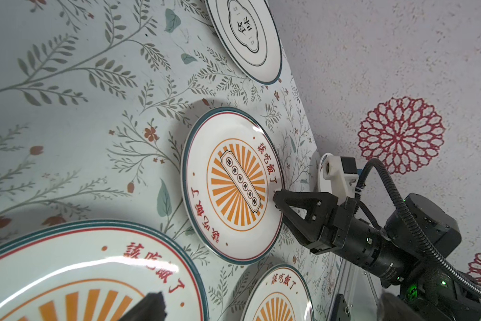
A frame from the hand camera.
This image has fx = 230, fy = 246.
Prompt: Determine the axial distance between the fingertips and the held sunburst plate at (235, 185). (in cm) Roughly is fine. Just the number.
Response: 20

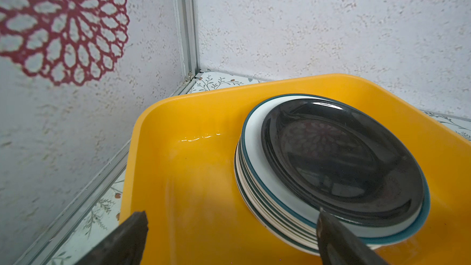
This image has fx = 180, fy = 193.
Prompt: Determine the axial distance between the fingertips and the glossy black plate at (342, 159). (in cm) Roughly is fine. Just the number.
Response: 9

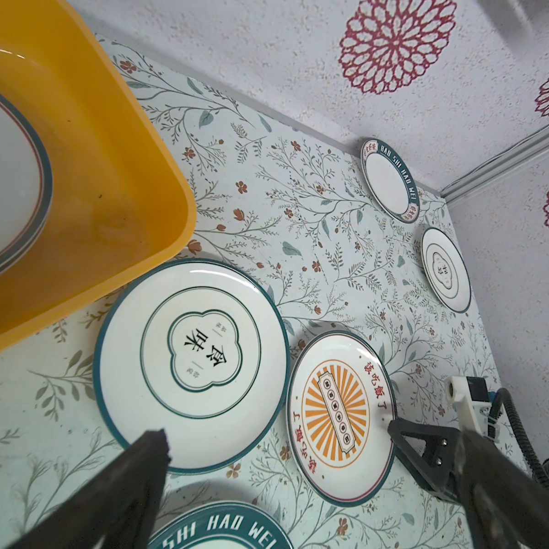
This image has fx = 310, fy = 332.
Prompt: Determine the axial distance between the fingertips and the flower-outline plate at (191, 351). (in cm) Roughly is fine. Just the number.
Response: 17

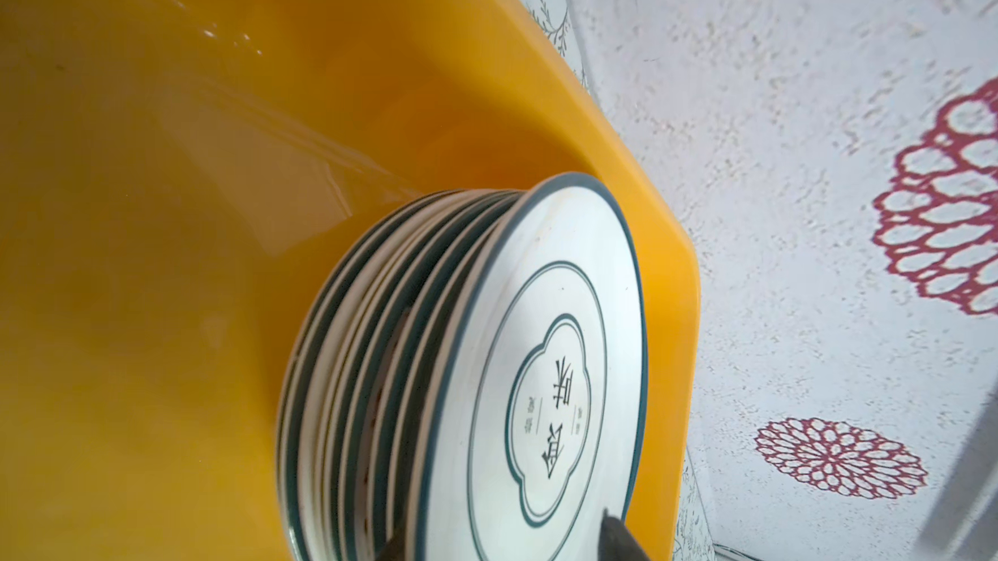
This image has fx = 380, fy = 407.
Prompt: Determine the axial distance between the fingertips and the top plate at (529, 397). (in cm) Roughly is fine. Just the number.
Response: 5

